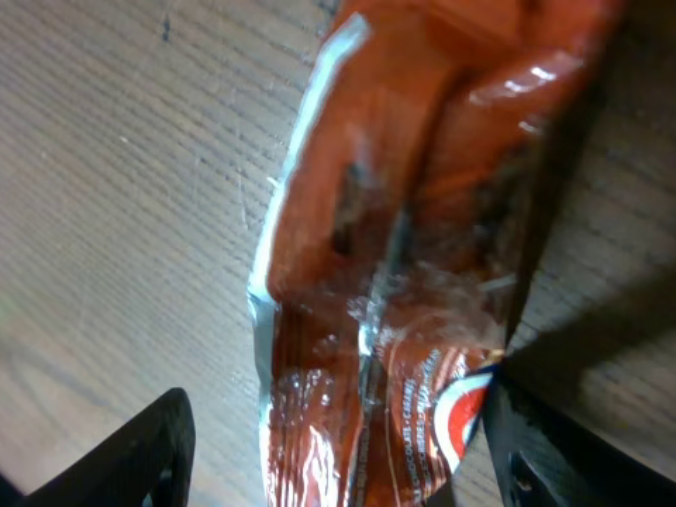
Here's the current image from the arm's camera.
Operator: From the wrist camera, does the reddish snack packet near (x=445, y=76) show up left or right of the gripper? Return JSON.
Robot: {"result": "right"}
